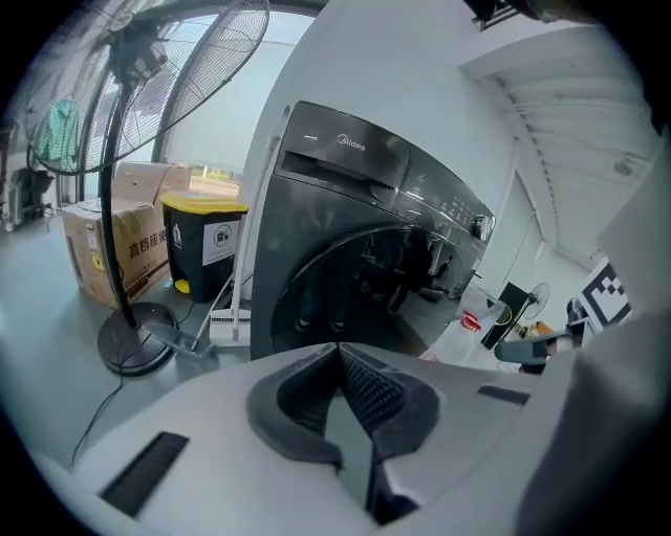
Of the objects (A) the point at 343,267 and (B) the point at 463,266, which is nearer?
(A) the point at 343,267

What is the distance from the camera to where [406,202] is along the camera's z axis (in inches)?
10.09

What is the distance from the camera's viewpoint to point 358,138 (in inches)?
8.12

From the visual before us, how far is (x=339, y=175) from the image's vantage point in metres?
0.23

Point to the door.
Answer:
(356, 282)

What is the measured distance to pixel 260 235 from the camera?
25.1 cm

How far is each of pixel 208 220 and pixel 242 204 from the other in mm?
266

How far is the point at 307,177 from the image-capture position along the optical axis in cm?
22.2

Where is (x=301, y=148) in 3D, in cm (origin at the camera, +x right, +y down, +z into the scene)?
(-5.2, -18.4, 20.4)

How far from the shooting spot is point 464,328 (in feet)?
2.26

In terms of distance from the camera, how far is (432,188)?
25.3 cm

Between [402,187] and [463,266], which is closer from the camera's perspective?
[402,187]

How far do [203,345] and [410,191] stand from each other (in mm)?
884

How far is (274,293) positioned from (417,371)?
28.4 centimetres

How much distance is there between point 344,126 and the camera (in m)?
0.20

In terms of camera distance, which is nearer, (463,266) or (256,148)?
(463,266)

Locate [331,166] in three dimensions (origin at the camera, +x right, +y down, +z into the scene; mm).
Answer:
(-6, -160, 222)

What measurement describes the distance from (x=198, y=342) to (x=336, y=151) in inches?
32.66
